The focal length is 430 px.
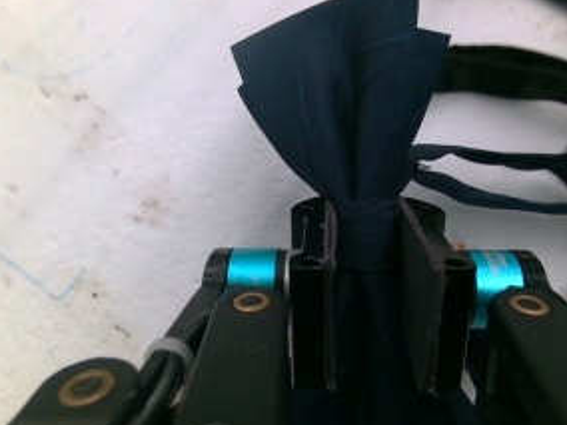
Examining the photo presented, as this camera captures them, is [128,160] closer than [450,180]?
No

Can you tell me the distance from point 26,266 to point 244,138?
0.087 metres

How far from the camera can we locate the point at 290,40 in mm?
90

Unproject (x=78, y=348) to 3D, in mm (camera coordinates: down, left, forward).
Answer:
(44, 66, 146)

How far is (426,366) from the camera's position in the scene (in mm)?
75

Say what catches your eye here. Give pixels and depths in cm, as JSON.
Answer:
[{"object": "navy wing", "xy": [338, 94], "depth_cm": 8.9}]

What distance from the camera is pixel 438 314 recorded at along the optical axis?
0.235 ft

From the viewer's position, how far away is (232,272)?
0.285 ft

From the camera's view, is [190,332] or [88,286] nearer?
[190,332]

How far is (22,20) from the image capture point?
7.29 inches

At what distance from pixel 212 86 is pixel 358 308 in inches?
4.35

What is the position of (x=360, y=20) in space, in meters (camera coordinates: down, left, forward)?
(-0.039, -0.016, 0.087)

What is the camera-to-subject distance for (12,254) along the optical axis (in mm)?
158

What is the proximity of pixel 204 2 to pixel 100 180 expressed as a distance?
3.20 inches

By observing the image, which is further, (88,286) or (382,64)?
(88,286)

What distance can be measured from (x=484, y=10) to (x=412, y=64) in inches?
3.93

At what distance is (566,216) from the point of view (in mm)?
135

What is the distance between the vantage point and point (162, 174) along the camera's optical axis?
0.158 meters
